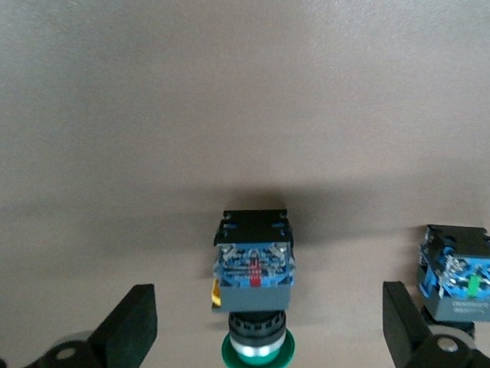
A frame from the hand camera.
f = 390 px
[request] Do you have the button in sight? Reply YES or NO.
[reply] YES
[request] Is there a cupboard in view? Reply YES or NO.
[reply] NO
